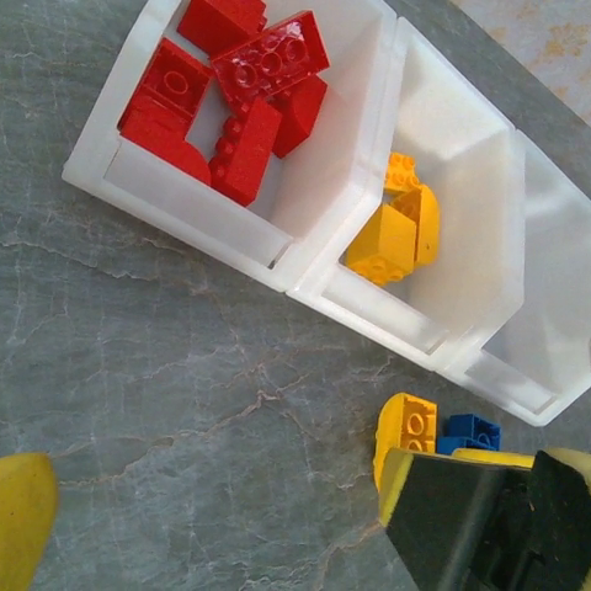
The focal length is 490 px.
State whether the small red lego located at 285,54 lies to the right or left of the blue lego located at 463,425 as seen in the image. -> Left.
In the wrist camera image, which vertical direction is the small red lego located at 285,54 from the yellow lego located at 408,418? Reply with down or up. -> Up.
If you use the small red lego located at 285,54 as a reference, is the yellow lego located at 408,418 on the left or the right in the photo? -> Right.
On screen, is the small red lego located at 285,54 positioned down or up compared with the blue lego located at 463,425? -> Up.
I need to know whether the small red lego located at 285,54 is too wide for fingers that open to 4.1 cm. Is it? -> No.
